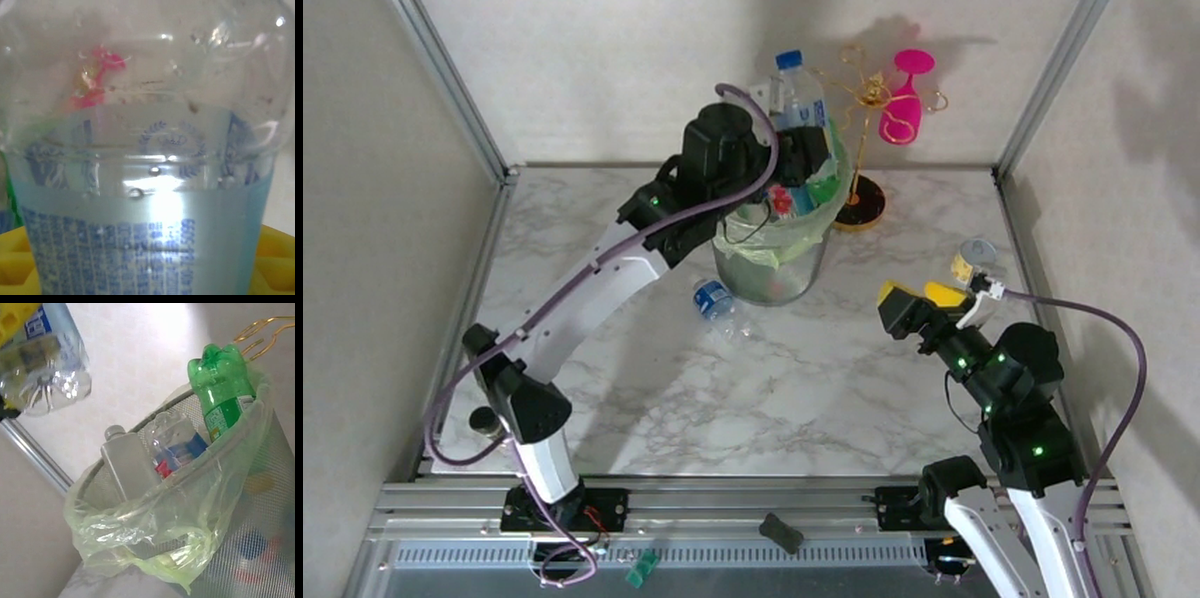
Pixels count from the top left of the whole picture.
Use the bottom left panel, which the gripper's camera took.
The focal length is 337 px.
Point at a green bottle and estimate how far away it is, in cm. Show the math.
Location: (224, 391)
Endpoints: (198, 397), (249, 378)
Size in the image = sqrt((249 - 198)^2 + (397 - 378)^2) = 54 px
True size ≈ 5.5 cm
Depth = focal length * true size / size in the image = 337 * 5.5 / 54 = 34.3 cm
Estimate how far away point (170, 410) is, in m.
0.502
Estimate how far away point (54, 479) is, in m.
1.000
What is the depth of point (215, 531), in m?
0.304
